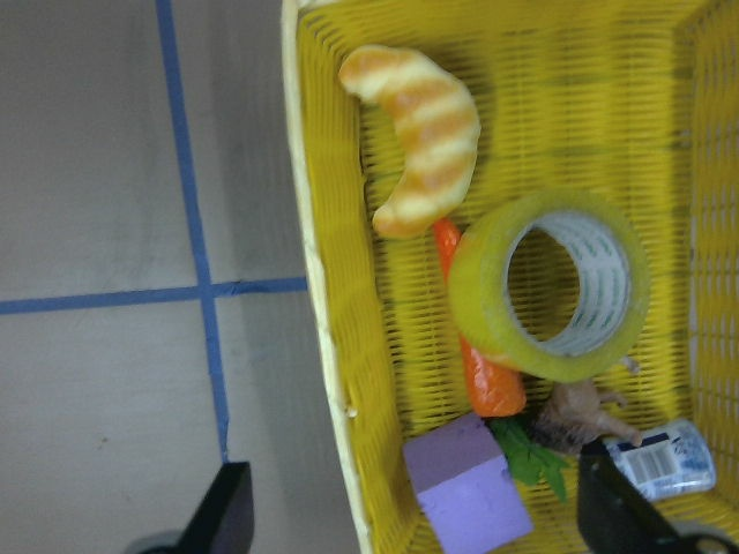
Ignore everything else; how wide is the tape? Approximately 115 millimeters.
